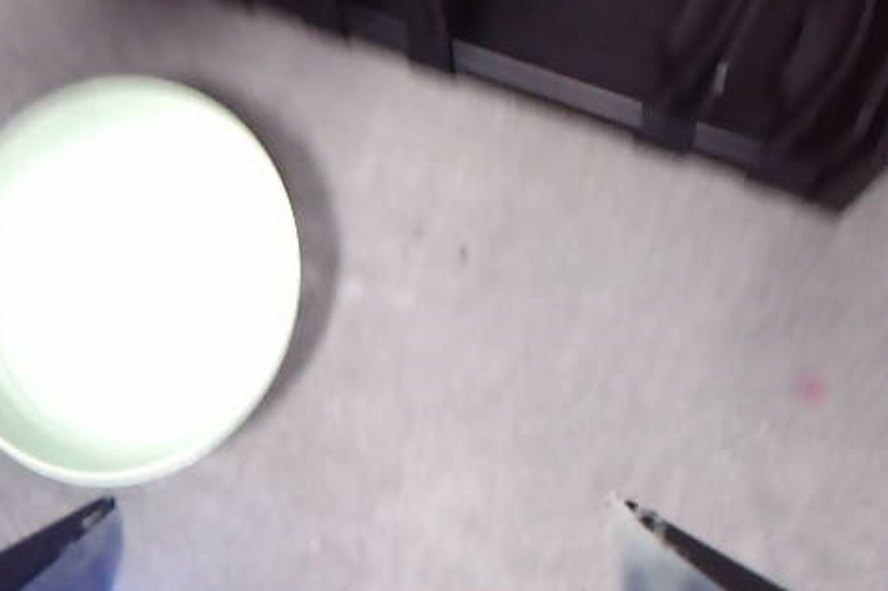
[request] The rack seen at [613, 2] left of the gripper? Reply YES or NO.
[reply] NO
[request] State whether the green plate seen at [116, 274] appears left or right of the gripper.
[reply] left
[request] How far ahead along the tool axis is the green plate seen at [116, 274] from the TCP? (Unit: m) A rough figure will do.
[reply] 0.32
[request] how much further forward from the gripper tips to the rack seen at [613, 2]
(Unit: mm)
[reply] 304
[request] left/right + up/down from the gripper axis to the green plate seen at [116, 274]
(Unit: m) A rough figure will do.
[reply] left 0.14 and down 0.05
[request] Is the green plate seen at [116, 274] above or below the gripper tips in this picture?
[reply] above
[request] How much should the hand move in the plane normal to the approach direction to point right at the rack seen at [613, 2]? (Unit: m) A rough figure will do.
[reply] right 0.11 and up 0.08
